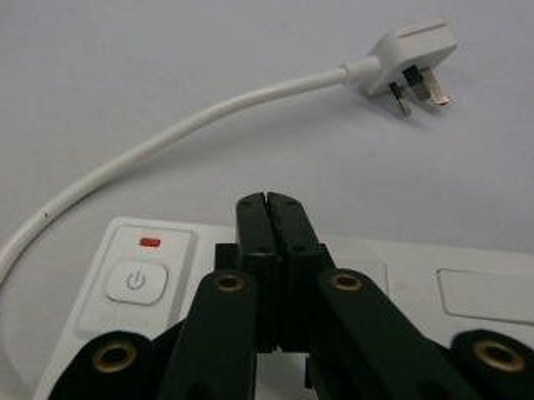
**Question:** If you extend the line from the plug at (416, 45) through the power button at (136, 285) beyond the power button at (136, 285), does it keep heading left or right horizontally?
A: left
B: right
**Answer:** A

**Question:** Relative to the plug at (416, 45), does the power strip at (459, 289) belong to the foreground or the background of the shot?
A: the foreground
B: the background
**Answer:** A

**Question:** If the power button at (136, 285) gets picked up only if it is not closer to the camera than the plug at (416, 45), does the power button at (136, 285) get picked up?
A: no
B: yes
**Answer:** A

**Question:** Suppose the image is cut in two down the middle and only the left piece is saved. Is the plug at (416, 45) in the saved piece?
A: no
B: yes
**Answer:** A

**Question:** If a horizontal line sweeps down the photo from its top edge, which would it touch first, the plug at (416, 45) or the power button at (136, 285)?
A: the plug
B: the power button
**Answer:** A

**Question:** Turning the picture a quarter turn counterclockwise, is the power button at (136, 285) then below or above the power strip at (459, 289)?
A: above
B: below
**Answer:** B

